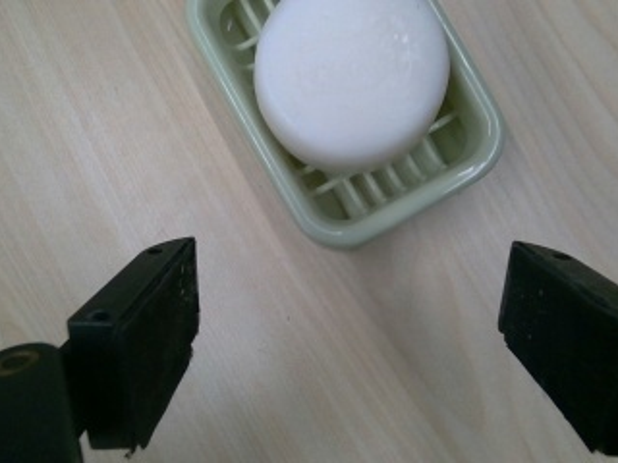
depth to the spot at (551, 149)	18.0 cm.
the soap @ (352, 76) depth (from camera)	13.3 cm.
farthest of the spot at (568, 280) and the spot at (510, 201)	The spot at (510, 201).
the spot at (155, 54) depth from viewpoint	19.4 cm.
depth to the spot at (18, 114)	19.9 cm.
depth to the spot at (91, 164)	19.6 cm.
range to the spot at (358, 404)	18.5 cm.
